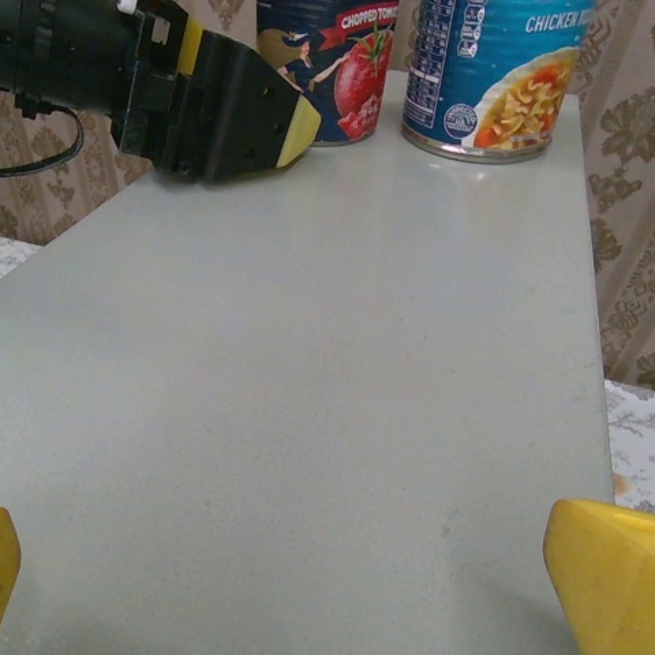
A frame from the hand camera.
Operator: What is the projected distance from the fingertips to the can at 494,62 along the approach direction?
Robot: 209 mm
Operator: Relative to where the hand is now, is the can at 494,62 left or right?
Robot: right
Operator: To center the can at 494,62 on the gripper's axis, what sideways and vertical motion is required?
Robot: 104 mm right, 80 mm up
